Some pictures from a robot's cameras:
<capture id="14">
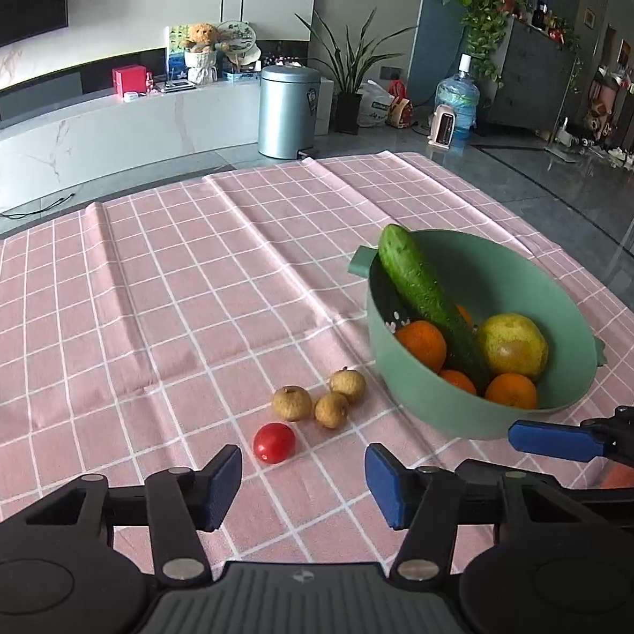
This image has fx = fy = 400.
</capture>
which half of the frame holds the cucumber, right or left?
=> Right
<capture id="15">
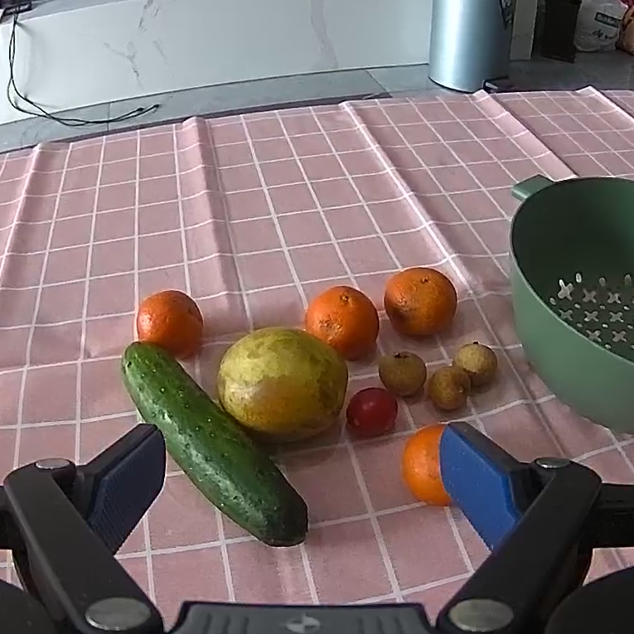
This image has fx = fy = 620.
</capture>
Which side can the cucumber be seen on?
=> Left
